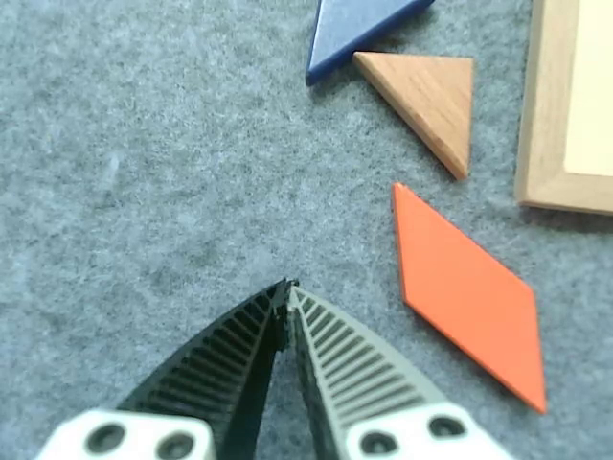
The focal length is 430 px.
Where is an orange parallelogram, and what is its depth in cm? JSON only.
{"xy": [469, 298], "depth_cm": 12.0}
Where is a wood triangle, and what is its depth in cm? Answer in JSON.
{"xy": [431, 96], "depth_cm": 12.4}
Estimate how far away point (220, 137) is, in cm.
13.5
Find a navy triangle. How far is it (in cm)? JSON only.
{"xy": [359, 23], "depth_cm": 12.5}
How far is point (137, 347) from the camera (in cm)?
13.3
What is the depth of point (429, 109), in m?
0.12
